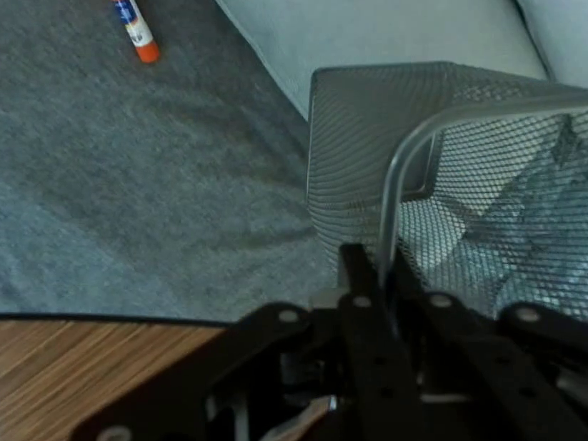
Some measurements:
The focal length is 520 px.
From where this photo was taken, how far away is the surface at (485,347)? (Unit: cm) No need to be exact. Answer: It's about 10 centimetres away.
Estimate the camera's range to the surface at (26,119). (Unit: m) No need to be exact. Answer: About 0.70 metres from the camera.
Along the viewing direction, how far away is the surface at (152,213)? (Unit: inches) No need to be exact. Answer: 32 inches from the camera.
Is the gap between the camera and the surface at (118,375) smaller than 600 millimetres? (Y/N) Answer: Y
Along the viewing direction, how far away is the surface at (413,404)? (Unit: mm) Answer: 87 millimetres.
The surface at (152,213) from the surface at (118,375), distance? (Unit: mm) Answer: approx 518 millimetres
